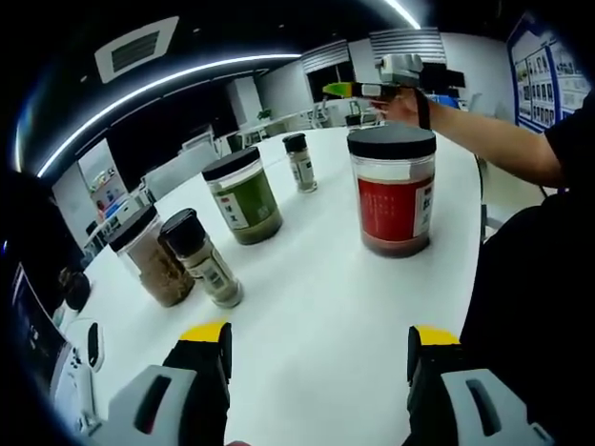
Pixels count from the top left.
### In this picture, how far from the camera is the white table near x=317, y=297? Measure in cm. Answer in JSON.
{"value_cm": 18.1}

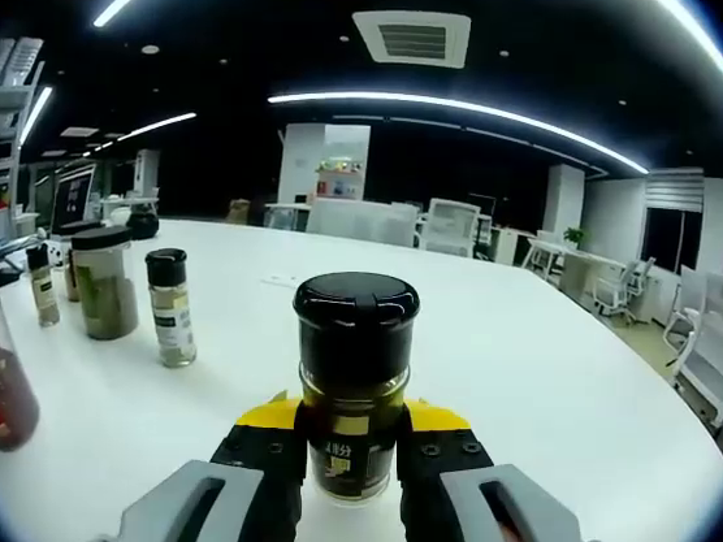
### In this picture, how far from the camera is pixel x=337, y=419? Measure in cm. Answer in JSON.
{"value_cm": 8.3}

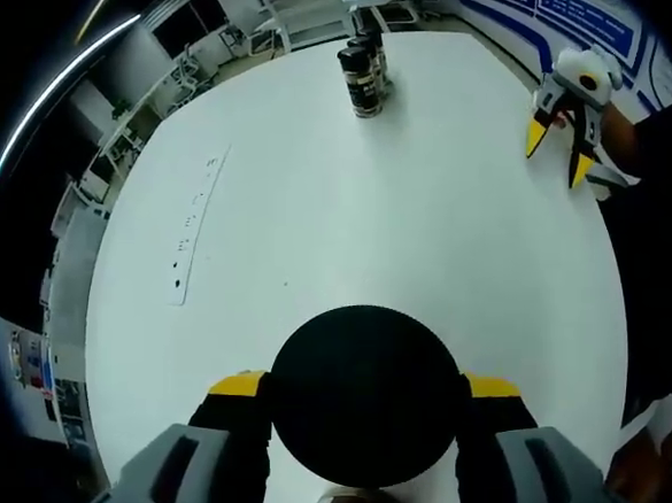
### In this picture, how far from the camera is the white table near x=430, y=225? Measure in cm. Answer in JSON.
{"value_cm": 22.7}

